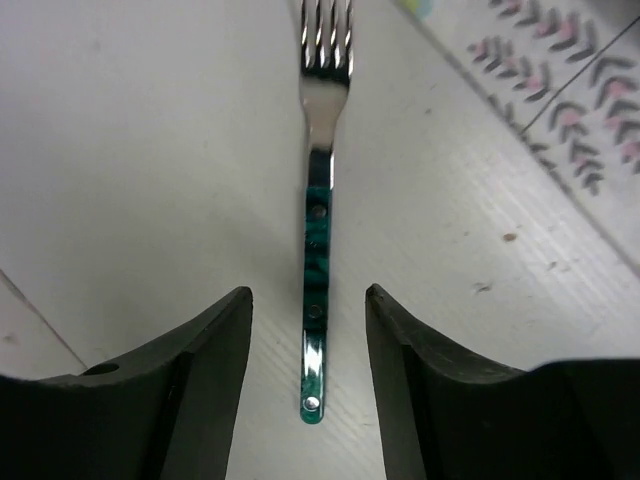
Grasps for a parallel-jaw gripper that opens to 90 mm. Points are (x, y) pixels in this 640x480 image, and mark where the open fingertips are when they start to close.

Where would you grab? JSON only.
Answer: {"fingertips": [[281, 270], [353, 274]]}

